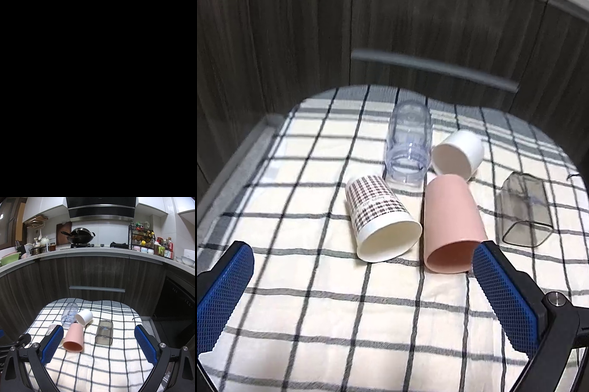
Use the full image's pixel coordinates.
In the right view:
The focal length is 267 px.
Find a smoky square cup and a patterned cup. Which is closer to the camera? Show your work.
Smoky square cup: at (524, 214), depth ~ 29.2 cm
Patterned cup: at (382, 221), depth ~ 26.2 cm
Depths: 26.2 < 29.2
Closer: patterned cup
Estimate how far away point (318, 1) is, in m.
0.731
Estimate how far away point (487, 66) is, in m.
0.766
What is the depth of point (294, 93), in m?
1.017
